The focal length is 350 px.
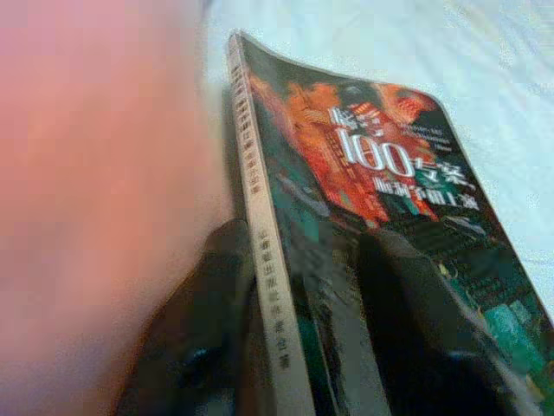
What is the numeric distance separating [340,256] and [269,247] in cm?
2.7

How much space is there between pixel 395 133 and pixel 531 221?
96mm

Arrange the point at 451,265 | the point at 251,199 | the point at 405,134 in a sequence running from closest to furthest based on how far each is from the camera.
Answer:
1. the point at 251,199
2. the point at 451,265
3. the point at 405,134

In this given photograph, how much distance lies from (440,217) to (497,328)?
0.163ft

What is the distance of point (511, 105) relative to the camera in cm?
26.5

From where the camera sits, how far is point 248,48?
15.8 centimetres

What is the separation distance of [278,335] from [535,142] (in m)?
0.25

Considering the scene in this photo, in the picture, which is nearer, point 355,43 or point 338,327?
point 338,327

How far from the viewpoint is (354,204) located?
0.14 metres

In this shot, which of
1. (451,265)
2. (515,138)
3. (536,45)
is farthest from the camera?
(536,45)

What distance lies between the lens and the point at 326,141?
16.0 centimetres

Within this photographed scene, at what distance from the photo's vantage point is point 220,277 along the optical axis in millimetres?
72

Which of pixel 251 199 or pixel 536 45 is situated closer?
pixel 251 199

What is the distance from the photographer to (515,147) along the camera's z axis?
236mm

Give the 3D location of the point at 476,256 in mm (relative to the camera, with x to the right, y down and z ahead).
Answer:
(86, 21, 152)

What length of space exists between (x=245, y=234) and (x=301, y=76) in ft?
0.36

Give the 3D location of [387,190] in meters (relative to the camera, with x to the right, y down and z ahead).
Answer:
(0.049, -0.008, 0.158)

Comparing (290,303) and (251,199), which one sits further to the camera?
(251,199)

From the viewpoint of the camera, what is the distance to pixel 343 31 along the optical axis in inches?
10.86

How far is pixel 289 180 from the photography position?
127mm

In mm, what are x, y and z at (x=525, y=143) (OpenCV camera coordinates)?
(170, -45, 241)

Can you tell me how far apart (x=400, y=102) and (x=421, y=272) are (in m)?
0.15

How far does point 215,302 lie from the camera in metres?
0.07
